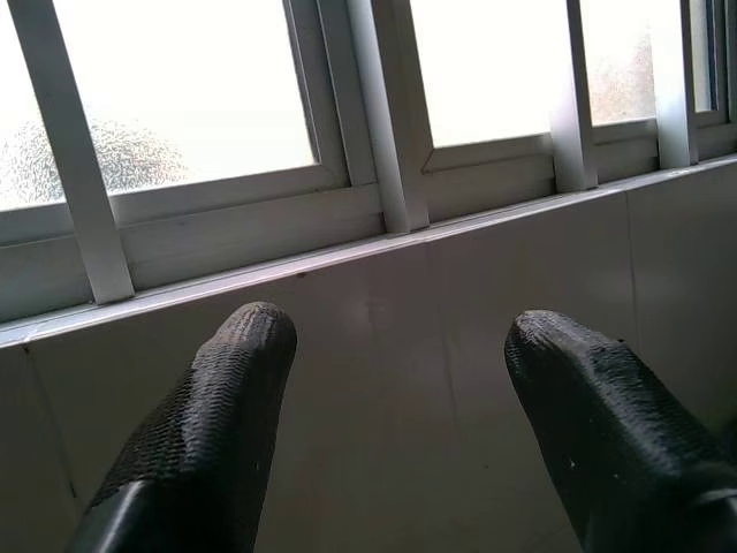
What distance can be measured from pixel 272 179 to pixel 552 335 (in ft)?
0.916

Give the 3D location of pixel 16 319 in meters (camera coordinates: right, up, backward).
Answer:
(-0.202, -0.025, -0.265)

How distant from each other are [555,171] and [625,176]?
11.1cm

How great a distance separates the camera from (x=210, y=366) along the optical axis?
7.2cm

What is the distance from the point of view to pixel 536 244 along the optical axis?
33.0cm

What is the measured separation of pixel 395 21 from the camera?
0.347 meters

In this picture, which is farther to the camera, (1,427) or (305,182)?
(305,182)

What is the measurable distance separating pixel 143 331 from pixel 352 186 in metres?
0.197

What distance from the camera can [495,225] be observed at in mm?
311

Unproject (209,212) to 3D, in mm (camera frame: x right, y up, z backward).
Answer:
(-108, 42, -311)

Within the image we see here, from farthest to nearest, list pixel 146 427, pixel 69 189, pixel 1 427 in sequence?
pixel 69 189, pixel 1 427, pixel 146 427

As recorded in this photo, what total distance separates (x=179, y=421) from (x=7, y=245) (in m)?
0.270

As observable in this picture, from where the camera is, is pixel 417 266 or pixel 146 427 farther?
pixel 417 266

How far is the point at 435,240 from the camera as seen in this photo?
0.290 metres

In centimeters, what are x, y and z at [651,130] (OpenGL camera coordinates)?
(32.3, 16.7, -54.0)

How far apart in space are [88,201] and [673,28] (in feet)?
1.990

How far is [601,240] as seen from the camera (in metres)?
0.365

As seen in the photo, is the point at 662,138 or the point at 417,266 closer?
the point at 417,266

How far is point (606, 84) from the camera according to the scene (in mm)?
510

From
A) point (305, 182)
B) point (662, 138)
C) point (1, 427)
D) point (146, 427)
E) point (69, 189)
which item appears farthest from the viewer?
point (662, 138)

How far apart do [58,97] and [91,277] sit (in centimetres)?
10.0

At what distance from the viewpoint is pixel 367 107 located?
36.2cm

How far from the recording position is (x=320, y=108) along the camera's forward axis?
1.164 feet
